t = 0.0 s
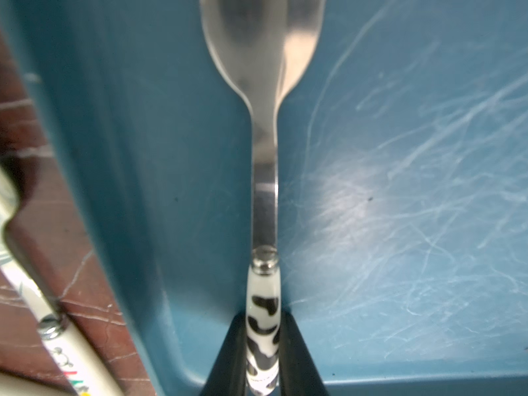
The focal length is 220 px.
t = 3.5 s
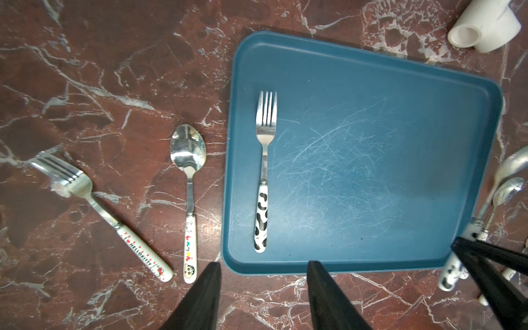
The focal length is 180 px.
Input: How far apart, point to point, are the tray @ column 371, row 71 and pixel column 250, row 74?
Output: 15.1 centimetres.
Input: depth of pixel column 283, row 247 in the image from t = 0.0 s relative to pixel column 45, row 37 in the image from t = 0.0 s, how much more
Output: 3.4 centimetres.
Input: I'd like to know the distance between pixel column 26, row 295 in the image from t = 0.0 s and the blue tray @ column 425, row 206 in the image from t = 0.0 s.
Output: 14.2 centimetres.
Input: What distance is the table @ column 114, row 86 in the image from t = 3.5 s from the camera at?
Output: 19.0 centimetres.
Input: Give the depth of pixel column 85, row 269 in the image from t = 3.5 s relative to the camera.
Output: 21.5 centimetres.
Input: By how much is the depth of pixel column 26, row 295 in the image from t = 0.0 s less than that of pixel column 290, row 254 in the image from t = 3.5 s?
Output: 17.1 centimetres.
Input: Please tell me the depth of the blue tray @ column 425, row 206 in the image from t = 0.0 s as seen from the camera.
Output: 6.9 centimetres.
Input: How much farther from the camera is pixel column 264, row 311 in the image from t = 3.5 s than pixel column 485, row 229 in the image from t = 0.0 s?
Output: 19.0 centimetres.
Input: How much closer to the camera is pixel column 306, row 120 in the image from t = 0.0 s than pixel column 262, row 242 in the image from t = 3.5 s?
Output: 17.3 centimetres.
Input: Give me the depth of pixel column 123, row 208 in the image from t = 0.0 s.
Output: 6.3 centimetres.
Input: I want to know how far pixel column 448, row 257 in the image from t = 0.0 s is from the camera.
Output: 8.1 centimetres.
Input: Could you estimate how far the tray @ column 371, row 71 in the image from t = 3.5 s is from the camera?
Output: 23.0 centimetres.
